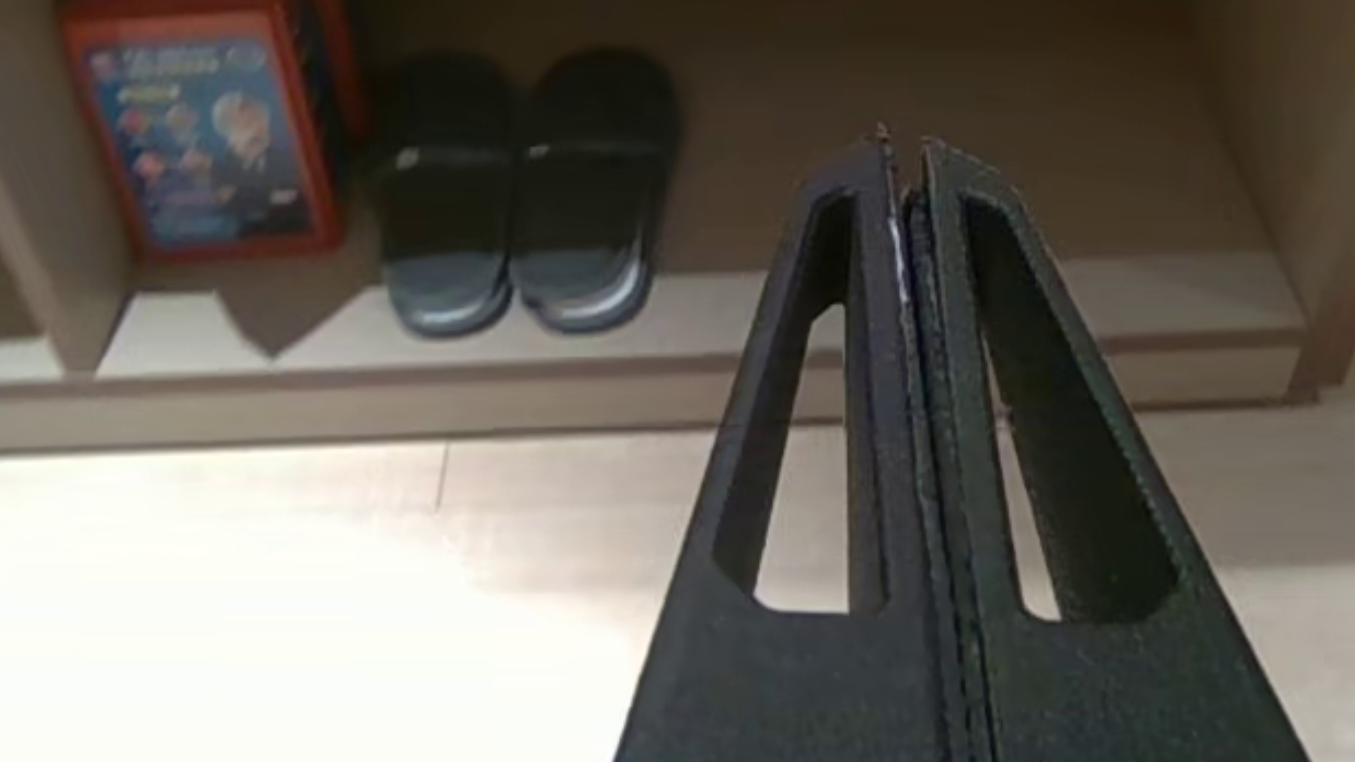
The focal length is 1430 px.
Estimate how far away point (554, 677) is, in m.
0.829
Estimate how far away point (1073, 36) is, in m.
1.164
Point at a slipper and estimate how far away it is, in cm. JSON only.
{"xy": [592, 143], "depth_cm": 101.6}
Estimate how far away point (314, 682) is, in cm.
82.6
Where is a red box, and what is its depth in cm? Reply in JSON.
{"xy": [204, 29], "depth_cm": 86.2}
